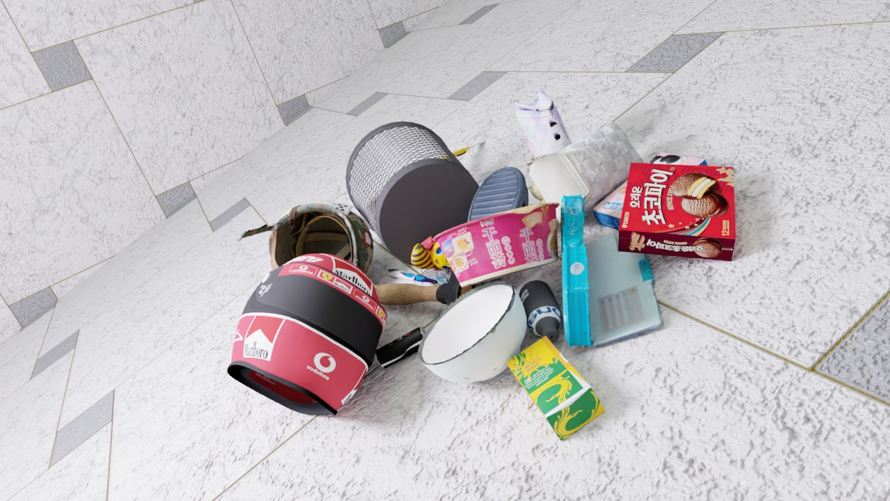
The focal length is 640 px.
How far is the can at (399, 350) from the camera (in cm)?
95.5
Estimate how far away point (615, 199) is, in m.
0.93
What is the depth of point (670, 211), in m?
0.81
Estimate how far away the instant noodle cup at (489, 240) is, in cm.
86.8
